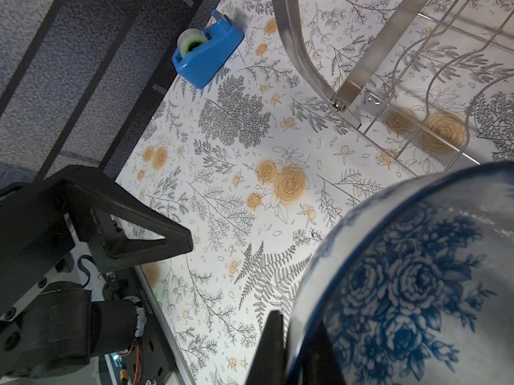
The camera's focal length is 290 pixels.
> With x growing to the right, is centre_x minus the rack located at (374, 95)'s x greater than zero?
no
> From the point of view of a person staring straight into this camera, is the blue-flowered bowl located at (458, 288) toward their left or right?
left
